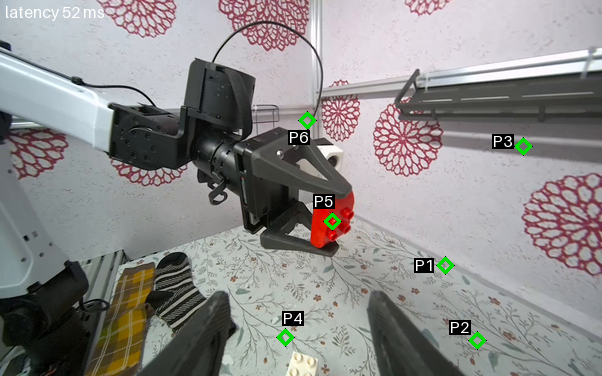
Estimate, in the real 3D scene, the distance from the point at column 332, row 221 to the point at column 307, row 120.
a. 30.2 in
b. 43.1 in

a. 30.2 in

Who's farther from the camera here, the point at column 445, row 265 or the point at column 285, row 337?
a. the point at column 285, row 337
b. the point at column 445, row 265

b. the point at column 445, row 265

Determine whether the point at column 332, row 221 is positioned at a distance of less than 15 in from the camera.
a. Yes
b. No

a. Yes

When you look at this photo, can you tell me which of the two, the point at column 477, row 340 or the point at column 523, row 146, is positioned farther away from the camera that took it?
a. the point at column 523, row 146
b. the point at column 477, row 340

a. the point at column 523, row 146

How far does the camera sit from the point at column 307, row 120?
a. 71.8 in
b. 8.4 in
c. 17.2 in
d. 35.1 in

d. 35.1 in

